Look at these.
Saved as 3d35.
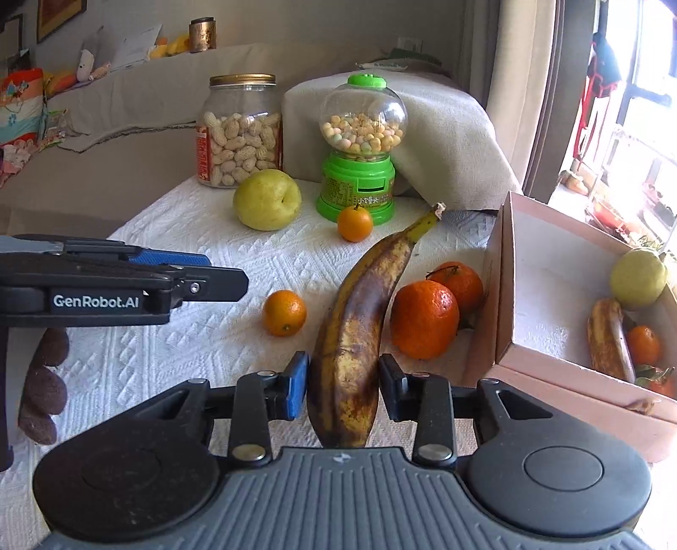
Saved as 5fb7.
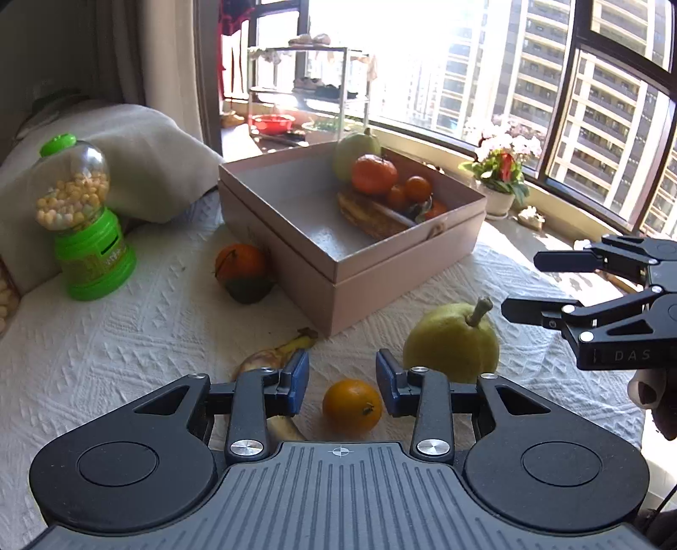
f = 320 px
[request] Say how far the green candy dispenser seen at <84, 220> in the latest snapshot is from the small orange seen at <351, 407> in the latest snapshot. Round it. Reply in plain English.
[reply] Just about 0.26m.
